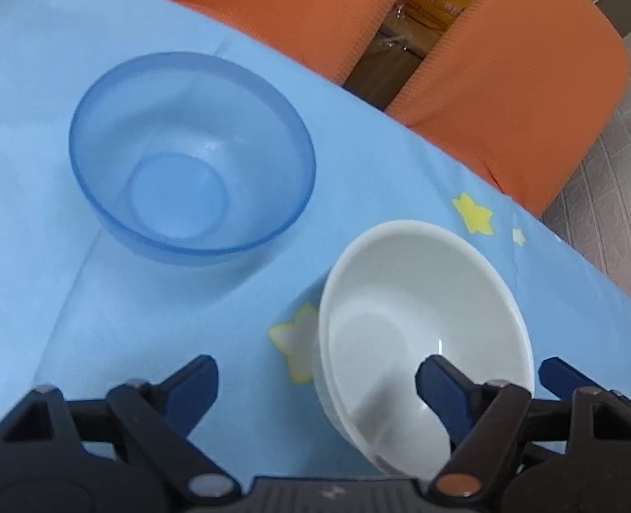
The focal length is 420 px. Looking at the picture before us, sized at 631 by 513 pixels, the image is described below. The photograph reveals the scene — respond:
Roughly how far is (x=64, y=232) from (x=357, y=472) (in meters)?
0.162

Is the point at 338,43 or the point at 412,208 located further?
the point at 338,43

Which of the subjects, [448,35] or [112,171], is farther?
[448,35]

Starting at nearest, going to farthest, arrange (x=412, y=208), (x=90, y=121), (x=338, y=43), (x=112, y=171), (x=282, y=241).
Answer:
(x=90, y=121)
(x=112, y=171)
(x=282, y=241)
(x=412, y=208)
(x=338, y=43)

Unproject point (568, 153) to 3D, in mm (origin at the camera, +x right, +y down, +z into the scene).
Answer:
(478, -198, 680)

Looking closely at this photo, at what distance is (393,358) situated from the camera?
0.201 m

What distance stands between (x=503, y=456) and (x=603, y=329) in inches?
13.10

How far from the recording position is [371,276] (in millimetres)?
184

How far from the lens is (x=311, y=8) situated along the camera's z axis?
55.9 cm

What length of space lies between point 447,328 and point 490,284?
0.106 ft

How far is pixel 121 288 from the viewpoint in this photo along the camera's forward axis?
0.513ft

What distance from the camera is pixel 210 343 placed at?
0.165 meters

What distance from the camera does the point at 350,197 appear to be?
0.232 m

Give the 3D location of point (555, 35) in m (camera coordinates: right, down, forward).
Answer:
(0.400, -0.377, 0.556)

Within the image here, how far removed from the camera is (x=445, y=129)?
0.693 metres

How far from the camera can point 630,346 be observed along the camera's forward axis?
13.03 inches

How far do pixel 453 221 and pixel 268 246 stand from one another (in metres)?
0.131

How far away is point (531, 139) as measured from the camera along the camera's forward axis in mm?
680

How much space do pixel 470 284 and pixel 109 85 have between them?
0.603ft

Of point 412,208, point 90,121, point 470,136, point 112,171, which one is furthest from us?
point 470,136

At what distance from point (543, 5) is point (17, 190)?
2.421 feet

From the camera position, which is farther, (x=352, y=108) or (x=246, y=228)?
(x=352, y=108)

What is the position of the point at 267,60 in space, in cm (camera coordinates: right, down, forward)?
(-3.2, -12.6, 24.9)
